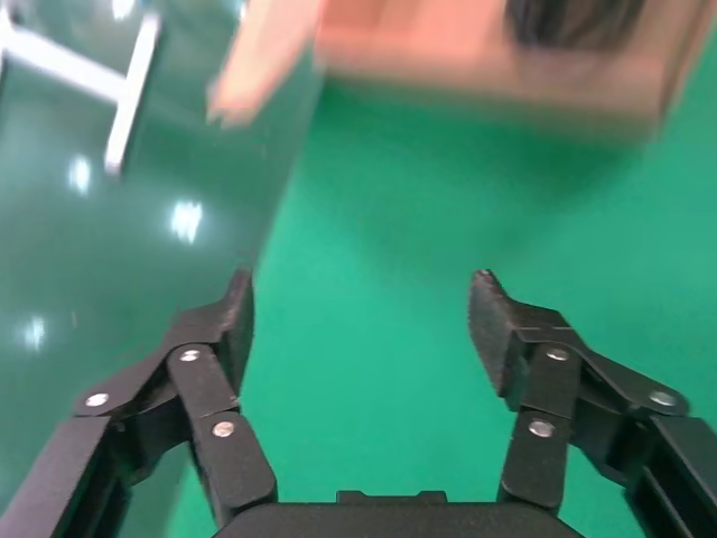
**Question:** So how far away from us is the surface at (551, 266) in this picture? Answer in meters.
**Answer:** ~0.259 m

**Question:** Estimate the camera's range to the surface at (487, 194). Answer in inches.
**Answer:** ~10.9 in

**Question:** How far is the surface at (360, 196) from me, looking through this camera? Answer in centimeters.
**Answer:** ~31.9 cm

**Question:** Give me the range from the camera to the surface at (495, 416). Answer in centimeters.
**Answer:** ~26.9 cm

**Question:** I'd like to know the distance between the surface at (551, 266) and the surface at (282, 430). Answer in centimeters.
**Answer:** ~20.7 cm

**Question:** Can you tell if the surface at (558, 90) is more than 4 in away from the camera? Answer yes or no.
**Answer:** Yes

